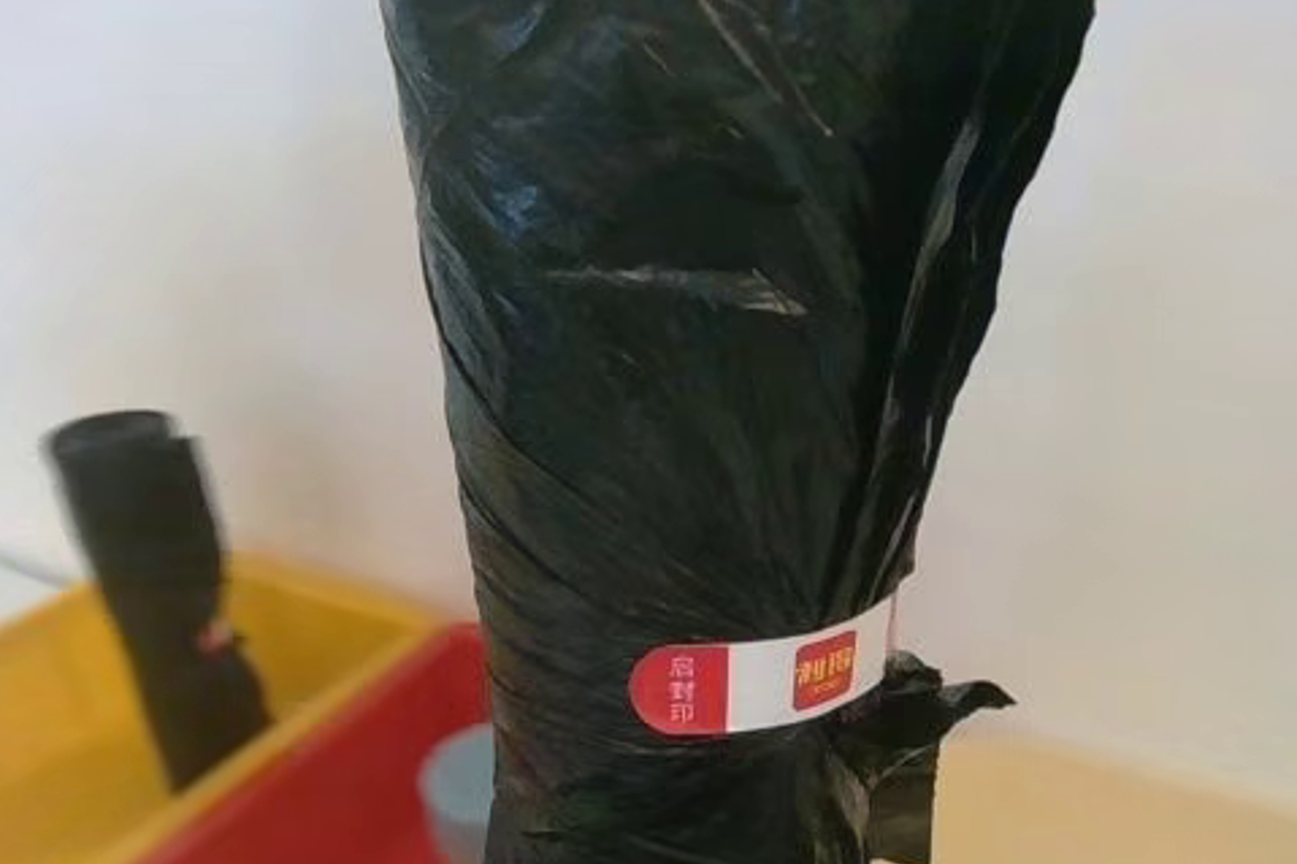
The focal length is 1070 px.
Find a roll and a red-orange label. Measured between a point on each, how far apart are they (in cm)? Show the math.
Roll: at (732, 350), depth: about 8.1 cm
Red-orange label: at (759, 678), depth: about 9.9 cm
Offset in the image plane: about 2.7 cm
Depth offset = 9.9 - 8.1 = 1.8 cm
Total distance = sqrt(offset in the image plane^2 + depth offset^2) = sqrt(2.7^2 + 1.8^2) = 3.2 cm
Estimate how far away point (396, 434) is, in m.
0.430
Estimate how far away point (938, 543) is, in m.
0.317
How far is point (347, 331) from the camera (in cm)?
41.7
